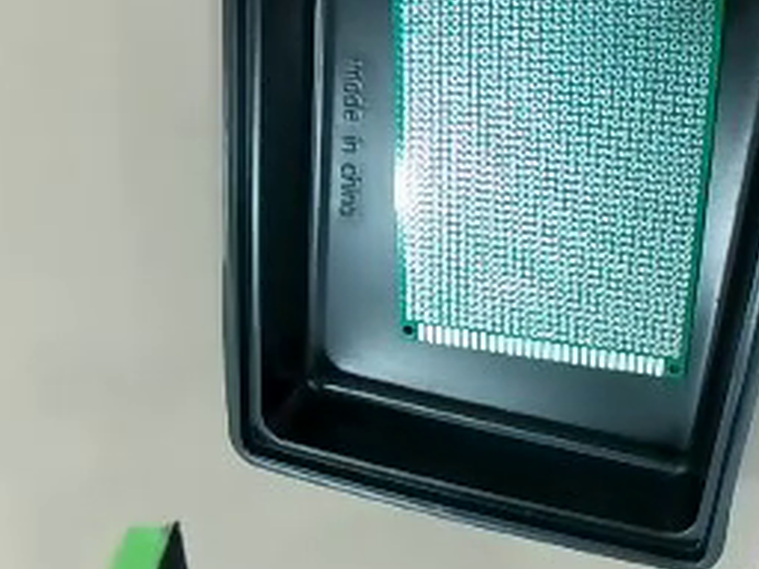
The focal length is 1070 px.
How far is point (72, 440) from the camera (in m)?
0.351
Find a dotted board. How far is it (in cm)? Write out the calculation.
Pixel: (555, 25)
Edges: (398, 125), (711, 147)
Apparent size = √((711 − 398)² + (147 − 125)²) = 314 px
True size ≈ 7.9 cm
Depth = focal length × true size / apparent size = 1070 × 7.9 / 314 = 26.9 cm
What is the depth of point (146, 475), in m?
0.349
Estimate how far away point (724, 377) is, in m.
0.255
